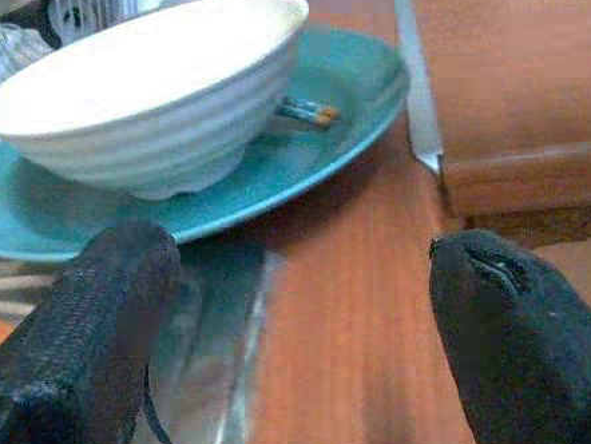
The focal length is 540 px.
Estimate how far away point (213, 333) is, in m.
0.188
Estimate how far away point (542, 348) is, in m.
0.065
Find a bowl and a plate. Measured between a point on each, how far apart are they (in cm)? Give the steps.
Bowl: pixel (147, 108), depth ≈ 19.1 cm
Plate: pixel (18, 211), depth ≈ 26.4 cm
Gap in the image plane ≈ 8.6 cm
Depth gap = 26.4 - 19.1 = 7.3 cm
Straight-line distance = √(gap in the image plane² + depth gap²) = √(8.6² + 7.3²) = 11.3 cm
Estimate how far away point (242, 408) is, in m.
0.164
